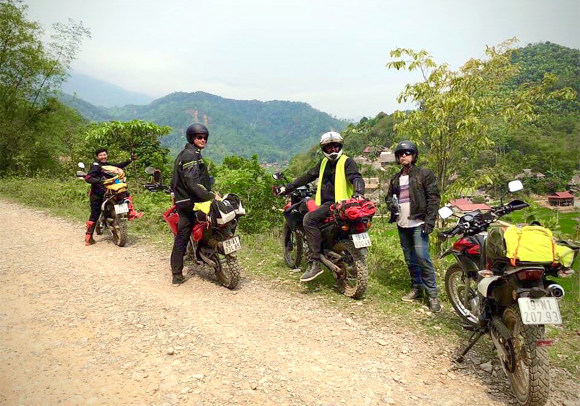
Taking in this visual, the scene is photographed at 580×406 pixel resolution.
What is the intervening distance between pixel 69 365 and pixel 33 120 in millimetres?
17849

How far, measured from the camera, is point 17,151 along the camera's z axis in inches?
631

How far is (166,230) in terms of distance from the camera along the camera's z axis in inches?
309

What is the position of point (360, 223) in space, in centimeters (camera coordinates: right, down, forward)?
(82, 23, 424)

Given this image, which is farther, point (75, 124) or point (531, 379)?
point (75, 124)

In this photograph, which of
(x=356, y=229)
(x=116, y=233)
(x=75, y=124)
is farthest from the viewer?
(x=75, y=124)

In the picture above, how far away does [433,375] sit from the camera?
9.69 ft

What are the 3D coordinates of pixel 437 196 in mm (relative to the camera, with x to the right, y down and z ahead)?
(1659, -75, 4098)

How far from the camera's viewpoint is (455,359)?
316cm

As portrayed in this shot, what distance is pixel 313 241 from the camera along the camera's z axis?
4.51m

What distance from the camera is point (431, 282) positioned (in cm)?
419

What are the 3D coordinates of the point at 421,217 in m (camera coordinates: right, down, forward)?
(1.51, 0.16, 4.17)

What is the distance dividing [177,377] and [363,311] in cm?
213

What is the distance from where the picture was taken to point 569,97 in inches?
204

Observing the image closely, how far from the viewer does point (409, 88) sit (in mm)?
5781

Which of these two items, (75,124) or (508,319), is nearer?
(508,319)

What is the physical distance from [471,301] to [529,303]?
1291mm

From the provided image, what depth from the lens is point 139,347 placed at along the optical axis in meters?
3.29

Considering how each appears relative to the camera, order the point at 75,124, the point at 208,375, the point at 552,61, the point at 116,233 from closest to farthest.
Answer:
the point at 208,375, the point at 116,233, the point at 75,124, the point at 552,61

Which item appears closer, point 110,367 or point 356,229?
point 110,367

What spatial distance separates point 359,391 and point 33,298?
3865mm

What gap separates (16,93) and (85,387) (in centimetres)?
1810

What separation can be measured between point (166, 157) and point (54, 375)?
12060 millimetres
